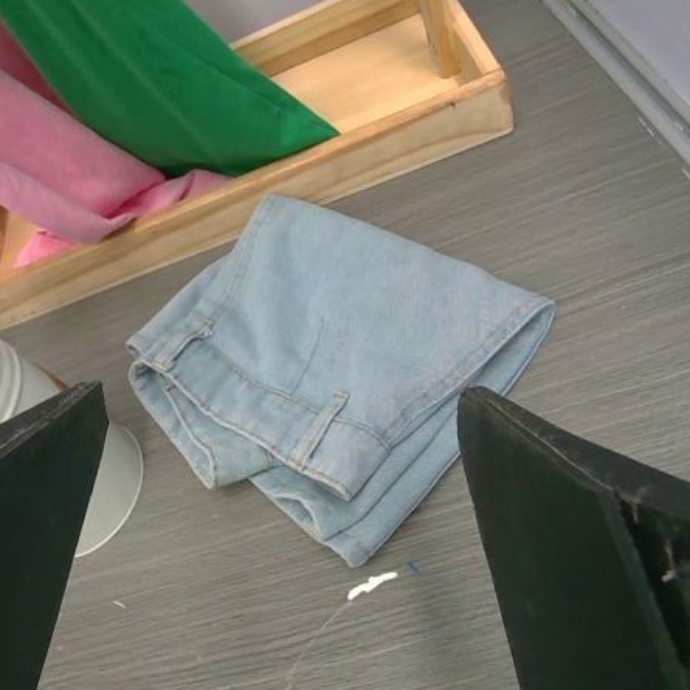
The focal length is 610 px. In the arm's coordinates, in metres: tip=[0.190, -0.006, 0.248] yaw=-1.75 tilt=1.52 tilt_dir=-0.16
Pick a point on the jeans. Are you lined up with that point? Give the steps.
Jeans: pixel (304, 371)
Where the gripper would land, going straight down: (446, 603)
Offset right in the image ≈ -0.072 m
Offset up in the image ≈ 0.155 m
Image right, in the arm's axes = (cos(yaw), sin(yaw)) = (cos(-1.75), sin(-1.75)) = (-0.178, -0.984)
Image up, in the arm's axes = (-sin(yaw), cos(yaw)) = (0.984, -0.178)
Move = offset right × image right + offset up × image up = -0.072 × (-0.178, -0.984) + 0.155 × (0.984, -0.178) = (0.165, 0.043) m
Target = tip + move = (0.190, -0.006) + (0.165, 0.043) = (0.355, 0.037) m
Distance to move = √(0.165² + 0.043²) = 0.171 m
Lined up (within 0.02 m)? 0.171 ≥ 0.02, so no
